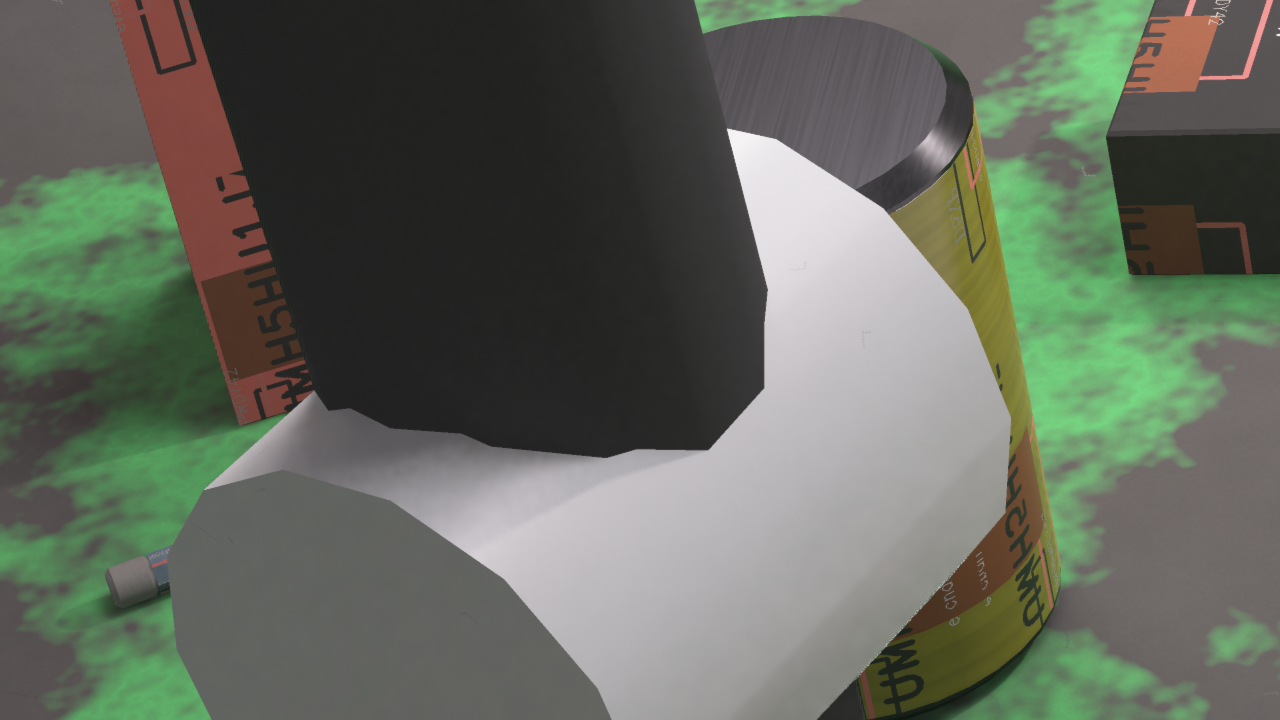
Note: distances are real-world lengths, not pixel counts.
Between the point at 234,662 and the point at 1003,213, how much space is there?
35.3 centimetres

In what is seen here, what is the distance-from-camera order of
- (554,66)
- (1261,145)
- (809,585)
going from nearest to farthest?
(554,66), (809,585), (1261,145)

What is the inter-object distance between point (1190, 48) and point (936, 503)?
1.010 ft

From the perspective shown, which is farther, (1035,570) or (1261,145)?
(1261,145)

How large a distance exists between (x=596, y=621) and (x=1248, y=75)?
1.175 ft

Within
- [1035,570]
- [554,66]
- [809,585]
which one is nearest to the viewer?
[554,66]

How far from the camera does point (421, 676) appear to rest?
615 millimetres

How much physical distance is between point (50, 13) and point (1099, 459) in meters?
0.345

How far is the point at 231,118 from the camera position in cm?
60.2

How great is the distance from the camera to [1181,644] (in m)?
0.831

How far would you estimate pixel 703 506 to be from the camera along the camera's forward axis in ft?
2.006

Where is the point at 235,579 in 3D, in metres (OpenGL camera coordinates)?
(-0.055, -0.030, -0.628)

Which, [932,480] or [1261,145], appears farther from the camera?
[1261,145]

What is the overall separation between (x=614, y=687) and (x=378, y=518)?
0.038 m

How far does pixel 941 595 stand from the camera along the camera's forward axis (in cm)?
81.3

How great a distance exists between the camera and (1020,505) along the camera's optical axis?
82.1 centimetres

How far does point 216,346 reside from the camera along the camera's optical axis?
93.9 cm

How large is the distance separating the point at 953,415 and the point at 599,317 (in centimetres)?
6.9

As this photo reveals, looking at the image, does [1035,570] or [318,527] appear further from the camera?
[1035,570]

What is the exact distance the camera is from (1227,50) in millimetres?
928

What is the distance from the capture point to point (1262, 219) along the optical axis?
91.4 centimetres

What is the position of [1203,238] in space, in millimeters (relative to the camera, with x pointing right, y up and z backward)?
(112, 24, -920)

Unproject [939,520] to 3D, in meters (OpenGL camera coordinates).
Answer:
(0.042, -0.022, -0.647)
